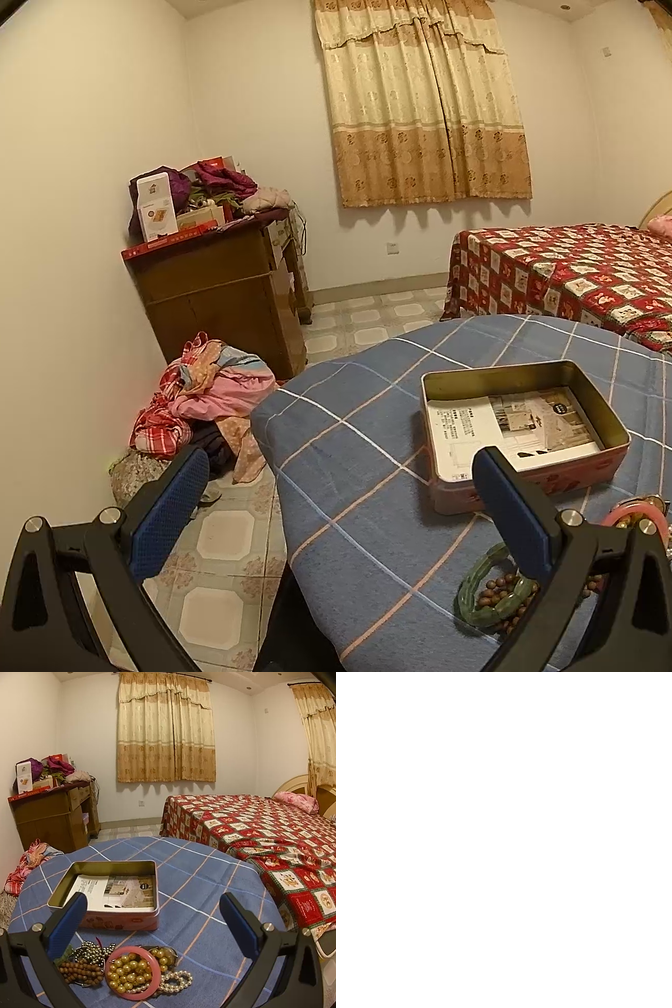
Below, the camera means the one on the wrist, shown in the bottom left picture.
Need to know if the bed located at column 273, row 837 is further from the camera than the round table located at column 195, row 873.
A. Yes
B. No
A.

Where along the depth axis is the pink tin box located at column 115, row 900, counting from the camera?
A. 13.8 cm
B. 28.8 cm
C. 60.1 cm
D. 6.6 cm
B.

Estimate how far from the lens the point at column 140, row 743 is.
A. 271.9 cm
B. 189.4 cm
B.

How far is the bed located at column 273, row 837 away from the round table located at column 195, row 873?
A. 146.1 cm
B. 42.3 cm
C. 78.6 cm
B.

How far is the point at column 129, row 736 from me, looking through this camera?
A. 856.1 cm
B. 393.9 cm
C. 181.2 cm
C.

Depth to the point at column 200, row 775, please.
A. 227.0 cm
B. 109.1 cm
A.

